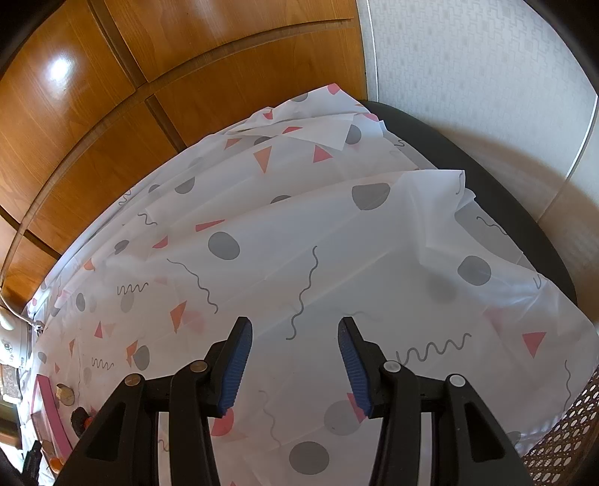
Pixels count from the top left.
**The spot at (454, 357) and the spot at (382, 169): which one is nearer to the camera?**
spot at (454, 357)

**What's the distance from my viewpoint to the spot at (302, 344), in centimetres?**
18.0

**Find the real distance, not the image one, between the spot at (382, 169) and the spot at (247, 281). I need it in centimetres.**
20.5

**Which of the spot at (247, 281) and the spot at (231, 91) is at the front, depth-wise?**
spot at (247, 281)

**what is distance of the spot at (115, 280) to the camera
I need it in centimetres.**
26.3

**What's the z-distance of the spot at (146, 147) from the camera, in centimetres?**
29.5

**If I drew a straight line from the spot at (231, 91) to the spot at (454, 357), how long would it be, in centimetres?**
45.1

